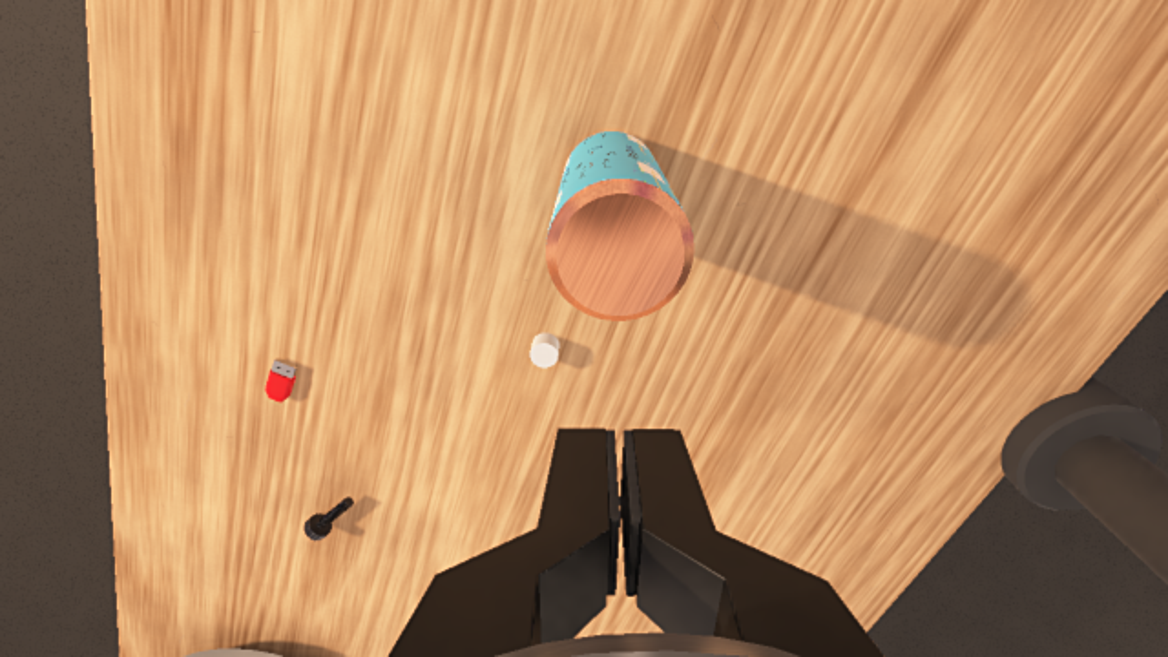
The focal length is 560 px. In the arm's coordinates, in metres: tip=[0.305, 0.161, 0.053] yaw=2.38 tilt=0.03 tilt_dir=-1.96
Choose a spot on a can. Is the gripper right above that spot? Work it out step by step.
Can: pixel (617, 230)
Where the gripper would land: (607, 283)
Gap right in the image: about 0.003 m
Gap up in the image: about 0.020 m
Image right, in the arm's axes = (cos(yaw), sin(yaw)) = (cos(2.38), sin(2.38)) = (-0.724, 0.690)
Image up, in the arm's axes = (-sin(yaw), cos(yaw)) = (-0.690, -0.724)
Move = gap right * image right + gap up * image up = 0.003 * (-0.724, 0.690) + 0.020 * (-0.690, -0.724) = (-0.016, -0.012) m
Goal = tip + move = (0.305, 0.161) + (-0.016, -0.012) = (0.289, 0.149) m
Length of the move = sqrt((-0.016)^2 + (-0.012)^2) = 0.02000 m
Lined up (within 0.02 m)? 0.02000 >= 0.02, so no
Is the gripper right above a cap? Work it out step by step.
Cap: pixel (544, 349)
Where the gripper would land: (607, 283)
Gap right in the image: about -0.034 m
Gap up in the image: about -0.092 m
Image right, in the arm's axes = (cos(yaw), sin(yaw)) = (cos(2.38), sin(2.38)) = (-0.724, 0.690)
Image up, in the arm's axes = (-sin(yaw), cos(yaw)) = (-0.690, -0.724)
Move = gap right * image right + gap up * image up = -0.034 * (-0.724, 0.690) + (-0.092) * (-0.690, -0.724) = (0.088, 0.043) m
Goal = tip + move = (0.305, 0.161) + (0.088, 0.043) = (0.393, 0.204) m
Length of the move = sqrt(0.088^2 + 0.043^2) = 0.098 m
Lined up (within 0.02 m)? 0.098 >= 0.02, so no
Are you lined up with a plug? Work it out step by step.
Plug: pixel (280, 380)
Where the gripper would land: (607, 283)
Gap right in the image: about -0.211 m
Gap up in the image: about -0.122 m
Image right, in the arm's axes = (cos(yaw), sin(yaw)) = (cos(2.38), sin(2.38)) = (-0.724, 0.690)
Image up, in the arm's axes = (-sin(yaw), cos(yaw)) = (-0.690, -0.724)
Move = gap right * image right + gap up * image up = -0.211 * (-0.724, 0.690) + (-0.122) * (-0.690, -0.724) = (0.237, -0.057) m
Goal = tip + move = (0.305, 0.161) + (0.237, -0.057) = (0.542, 0.104) m
Length of the move = sqrt(0.237^2 + (-0.057)^2) = 0.244 m
Lined up (within 0.02 m)? 0.244 >= 0.02, so no
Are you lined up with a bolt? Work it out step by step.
Bolt: pixel (323, 522)
Where the gripper would land: (607, 283)
Gap right in the image: about -0.204 m
Gap up in the image: about -0.244 m
Image right, in the arm's axes = (cos(yaw), sin(yaw)) = (cos(2.38), sin(2.38)) = (-0.724, 0.690)
Image up, in the arm's axes = (-sin(yaw), cos(yaw)) = (-0.690, -0.724)
Move = gap right * image right + gap up * image up = -0.204 * (-0.724, 0.690) + (-0.244) * (-0.690, -0.724) = (0.316, 0.036) m
Goal = tip + move = (0.305, 0.161) + (0.316, 0.036) = (0.621, 0.197) m
Length of the move = sqrt(0.316^2 + 0.036^2) = 0.318 m
Lined up (within 0.02 m)? 0.318 >= 0.02, so no
